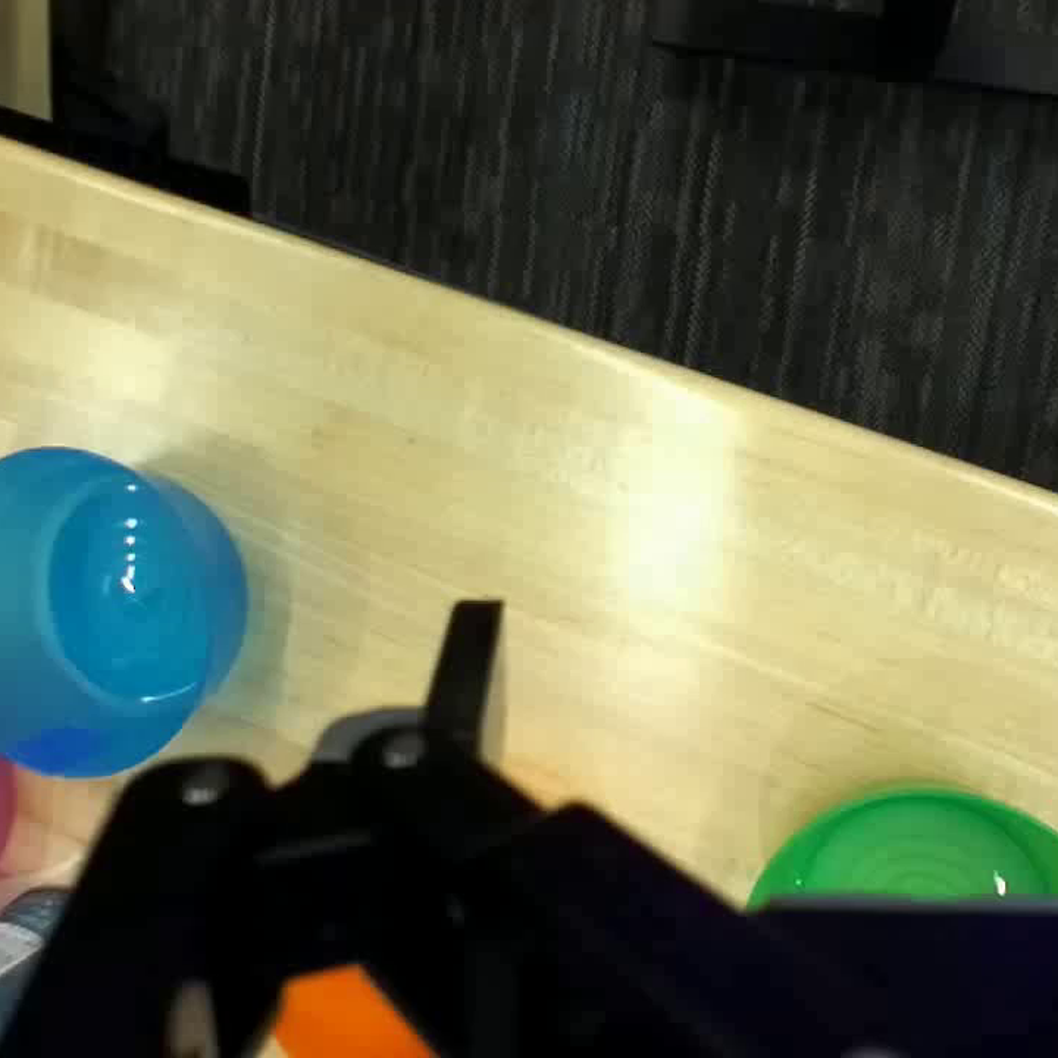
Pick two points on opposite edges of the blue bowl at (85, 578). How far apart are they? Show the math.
Physical size ~ 11.6 cm
Edges: (21, 763), (129, 471)
Apparent size = sqrt((129 - 21)**2 + (763 - 471)**2) = 311 px
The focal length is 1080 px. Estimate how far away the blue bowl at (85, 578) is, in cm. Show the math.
Depth = focal length * physical size / apparent size = 1080 * 11.6 / 311 = 40.3 cm
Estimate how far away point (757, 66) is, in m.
1.139
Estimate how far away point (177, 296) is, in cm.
41.2
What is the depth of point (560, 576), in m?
0.393
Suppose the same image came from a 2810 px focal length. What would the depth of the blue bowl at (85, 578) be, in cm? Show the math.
Depth = focal length * physical size / apparent size = 2810 * 11.6 / 311 = 104.8 cm
